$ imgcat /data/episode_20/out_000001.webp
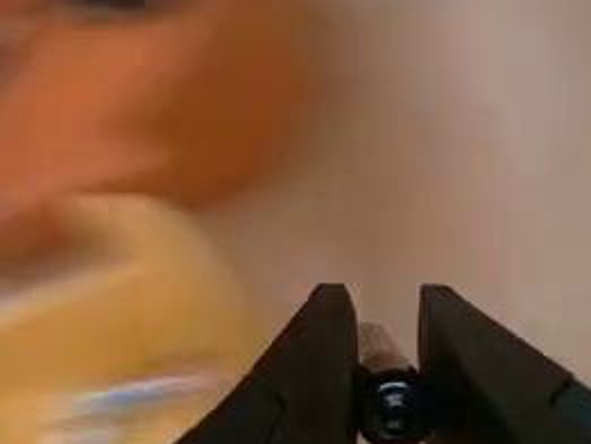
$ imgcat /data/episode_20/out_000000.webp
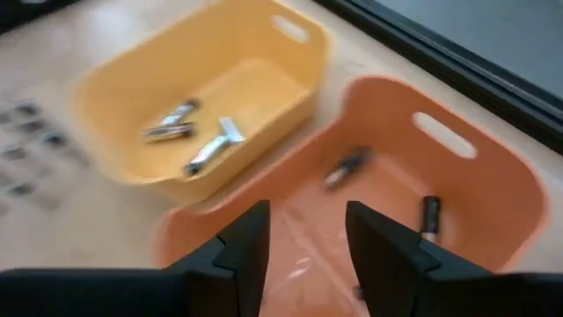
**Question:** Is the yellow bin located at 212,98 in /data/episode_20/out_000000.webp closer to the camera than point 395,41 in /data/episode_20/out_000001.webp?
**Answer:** no

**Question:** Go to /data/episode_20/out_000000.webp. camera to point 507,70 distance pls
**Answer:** about 11.8 in

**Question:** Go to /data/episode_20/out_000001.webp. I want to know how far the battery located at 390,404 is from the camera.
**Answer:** about 3.5 in

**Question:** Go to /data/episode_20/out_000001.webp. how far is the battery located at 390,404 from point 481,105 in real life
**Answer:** about 5.2 in

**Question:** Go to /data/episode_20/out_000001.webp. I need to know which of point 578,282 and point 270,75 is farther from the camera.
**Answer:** point 270,75

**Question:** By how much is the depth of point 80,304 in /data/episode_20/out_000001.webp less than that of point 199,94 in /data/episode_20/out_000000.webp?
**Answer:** 4.9 in

